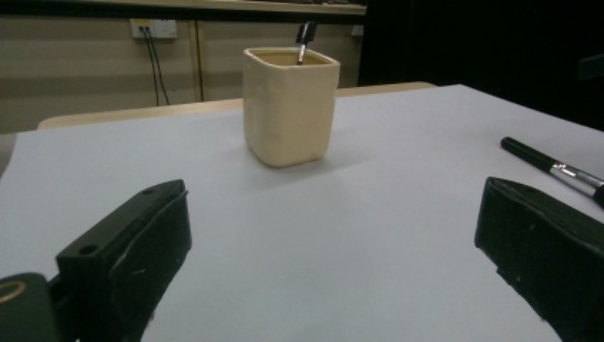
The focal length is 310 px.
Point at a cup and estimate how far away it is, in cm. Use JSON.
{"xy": [288, 107], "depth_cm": 29.2}
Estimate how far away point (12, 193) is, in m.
0.265
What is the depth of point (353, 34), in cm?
180.9
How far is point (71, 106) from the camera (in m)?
1.222
